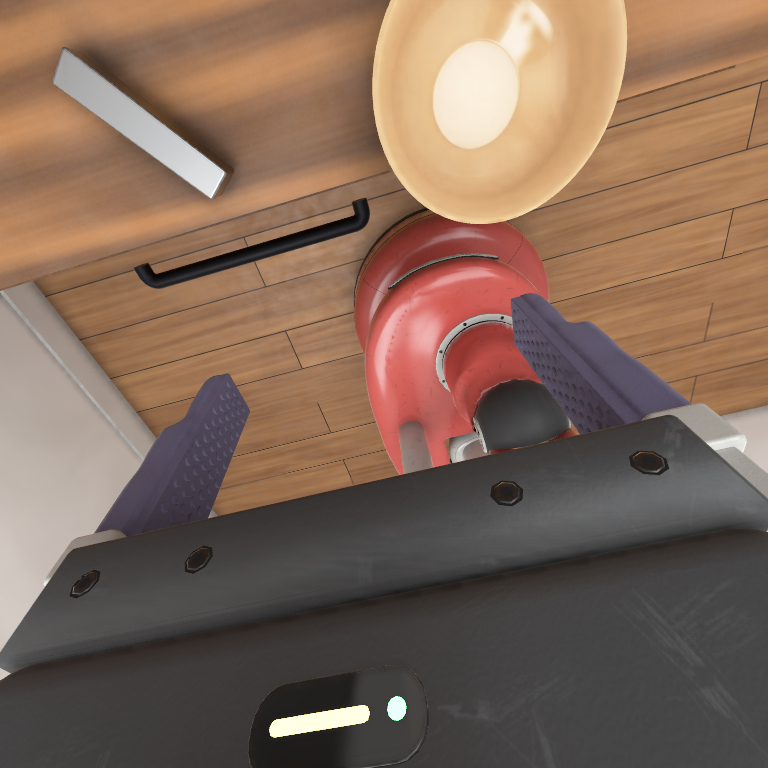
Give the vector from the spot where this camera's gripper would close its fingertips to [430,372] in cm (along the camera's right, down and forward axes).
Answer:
(8.5, -1.0, 51.6)

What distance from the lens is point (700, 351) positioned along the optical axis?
1.206 m

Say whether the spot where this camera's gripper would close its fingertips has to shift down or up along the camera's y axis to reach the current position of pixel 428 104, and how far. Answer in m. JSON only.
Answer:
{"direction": "up", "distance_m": 0.153}

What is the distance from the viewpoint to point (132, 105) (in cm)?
20.9

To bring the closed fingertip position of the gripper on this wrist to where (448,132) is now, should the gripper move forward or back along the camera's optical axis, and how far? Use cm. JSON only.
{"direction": "forward", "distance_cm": 8.3}

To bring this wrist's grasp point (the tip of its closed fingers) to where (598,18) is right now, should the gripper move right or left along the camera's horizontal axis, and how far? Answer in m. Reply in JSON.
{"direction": "right", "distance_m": 0.108}

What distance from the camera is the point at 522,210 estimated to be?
22.1cm

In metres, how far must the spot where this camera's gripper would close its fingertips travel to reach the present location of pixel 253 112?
0.185

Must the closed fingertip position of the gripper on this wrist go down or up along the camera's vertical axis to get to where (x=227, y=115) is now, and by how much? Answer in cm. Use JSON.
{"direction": "up", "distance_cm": 14.9}

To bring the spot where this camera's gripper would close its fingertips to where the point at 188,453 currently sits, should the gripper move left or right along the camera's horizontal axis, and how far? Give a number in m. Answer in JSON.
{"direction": "left", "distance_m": 0.053}

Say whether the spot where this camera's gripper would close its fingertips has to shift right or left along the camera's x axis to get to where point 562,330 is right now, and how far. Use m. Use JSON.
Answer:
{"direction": "right", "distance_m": 0.057}

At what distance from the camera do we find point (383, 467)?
139.7 centimetres

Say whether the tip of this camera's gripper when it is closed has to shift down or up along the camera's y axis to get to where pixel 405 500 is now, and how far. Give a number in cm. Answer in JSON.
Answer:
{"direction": "down", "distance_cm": 2.9}

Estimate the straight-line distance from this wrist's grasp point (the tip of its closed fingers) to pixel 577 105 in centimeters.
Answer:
19.2

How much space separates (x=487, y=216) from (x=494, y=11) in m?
0.101

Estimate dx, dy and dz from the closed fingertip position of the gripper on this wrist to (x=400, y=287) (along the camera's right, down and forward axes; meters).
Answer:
(0.031, -0.139, 0.447)

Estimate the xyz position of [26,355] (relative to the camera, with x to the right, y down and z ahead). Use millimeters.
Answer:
(-847, -68, 916)

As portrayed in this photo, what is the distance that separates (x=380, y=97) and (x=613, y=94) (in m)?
0.117

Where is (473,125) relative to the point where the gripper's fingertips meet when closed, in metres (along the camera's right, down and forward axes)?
(0.059, -0.146, 0.082)

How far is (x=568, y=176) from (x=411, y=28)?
11.1cm
